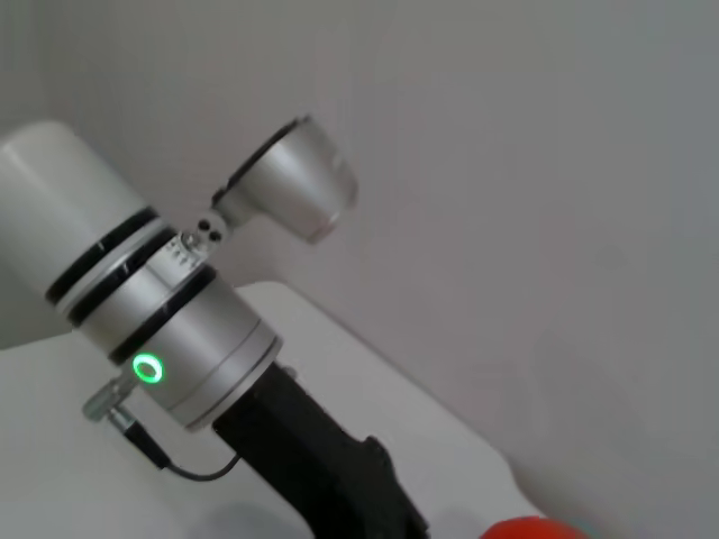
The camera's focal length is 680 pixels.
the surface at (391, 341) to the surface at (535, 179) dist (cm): 25.7
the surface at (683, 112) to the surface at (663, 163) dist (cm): 4.0
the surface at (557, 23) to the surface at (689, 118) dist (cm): 12.5
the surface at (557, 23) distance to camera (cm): 54.0
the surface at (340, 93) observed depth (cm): 69.2
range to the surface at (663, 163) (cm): 52.3
